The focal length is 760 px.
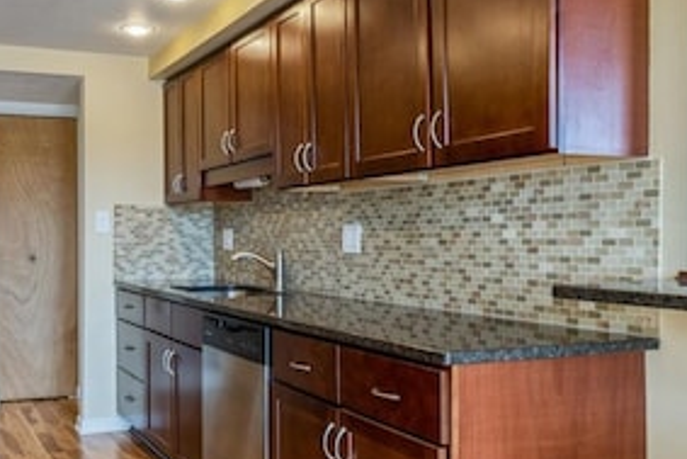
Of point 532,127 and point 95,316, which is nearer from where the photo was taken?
point 532,127

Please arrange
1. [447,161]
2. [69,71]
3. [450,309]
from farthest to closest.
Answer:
[69,71] > [450,309] > [447,161]

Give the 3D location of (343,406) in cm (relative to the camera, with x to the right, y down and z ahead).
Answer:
(-1, 50, 215)

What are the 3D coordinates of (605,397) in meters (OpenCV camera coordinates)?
(0.62, 0.41, 2.00)

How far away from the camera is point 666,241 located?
198cm

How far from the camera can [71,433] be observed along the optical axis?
4124 millimetres

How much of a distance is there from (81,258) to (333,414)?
99.6 inches

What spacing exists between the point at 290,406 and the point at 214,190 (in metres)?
1.71

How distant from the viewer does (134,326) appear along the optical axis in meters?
3.96

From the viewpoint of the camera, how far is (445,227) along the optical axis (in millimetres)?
2699

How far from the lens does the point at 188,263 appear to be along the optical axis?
4.49 metres

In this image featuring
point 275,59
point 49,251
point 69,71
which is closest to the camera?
point 275,59

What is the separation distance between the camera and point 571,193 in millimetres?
2224

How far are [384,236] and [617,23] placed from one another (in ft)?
4.16

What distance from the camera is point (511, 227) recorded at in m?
2.42

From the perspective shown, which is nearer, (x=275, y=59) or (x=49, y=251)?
(x=275, y=59)

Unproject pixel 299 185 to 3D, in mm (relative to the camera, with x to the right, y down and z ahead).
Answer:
(-183, -169, 2970)

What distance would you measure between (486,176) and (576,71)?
614 millimetres

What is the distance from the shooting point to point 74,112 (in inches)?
198

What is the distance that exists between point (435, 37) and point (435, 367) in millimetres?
960

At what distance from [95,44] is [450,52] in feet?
8.31

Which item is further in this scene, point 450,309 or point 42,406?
point 42,406

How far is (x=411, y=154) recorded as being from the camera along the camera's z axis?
2325 millimetres
